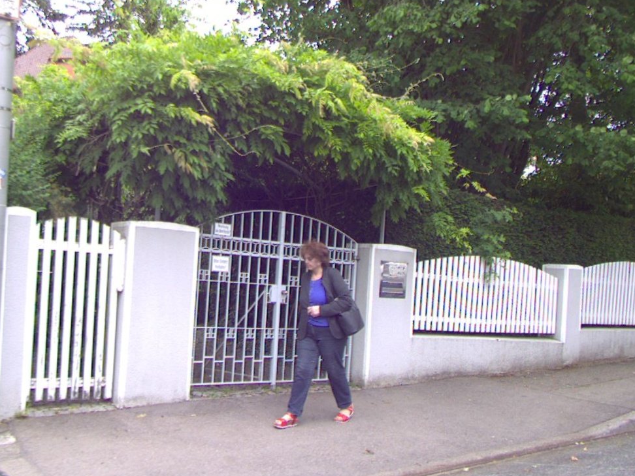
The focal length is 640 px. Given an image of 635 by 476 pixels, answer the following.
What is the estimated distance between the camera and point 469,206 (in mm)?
9107

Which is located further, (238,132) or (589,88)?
(589,88)

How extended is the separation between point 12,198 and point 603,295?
891 centimetres

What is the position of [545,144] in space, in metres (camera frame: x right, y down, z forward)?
(3.09, -1.24, 9.67)

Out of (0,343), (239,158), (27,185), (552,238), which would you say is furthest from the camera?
(552,238)

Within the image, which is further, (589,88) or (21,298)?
(589,88)

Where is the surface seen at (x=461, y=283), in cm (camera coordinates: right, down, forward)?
(177, 56, 860)

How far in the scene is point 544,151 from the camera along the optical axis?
9983 millimetres

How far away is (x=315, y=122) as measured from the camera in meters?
6.45

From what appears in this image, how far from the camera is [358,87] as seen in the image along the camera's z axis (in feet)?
19.0

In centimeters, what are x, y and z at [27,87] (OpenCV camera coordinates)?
(-288, -145, 604)

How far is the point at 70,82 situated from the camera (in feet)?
20.3

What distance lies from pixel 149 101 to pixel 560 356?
708 centimetres

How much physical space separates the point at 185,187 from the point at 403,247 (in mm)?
2987

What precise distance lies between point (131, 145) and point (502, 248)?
6.06m

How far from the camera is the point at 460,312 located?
852 cm

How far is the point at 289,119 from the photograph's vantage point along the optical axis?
6341 mm

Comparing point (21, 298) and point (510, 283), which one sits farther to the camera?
point (510, 283)

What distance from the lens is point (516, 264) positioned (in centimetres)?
925

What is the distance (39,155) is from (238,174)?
3707 mm

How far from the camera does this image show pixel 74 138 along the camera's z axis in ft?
20.6

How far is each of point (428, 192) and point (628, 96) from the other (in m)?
3.79

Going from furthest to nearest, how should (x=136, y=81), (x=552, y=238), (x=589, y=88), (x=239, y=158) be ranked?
(x=552, y=238), (x=589, y=88), (x=239, y=158), (x=136, y=81)
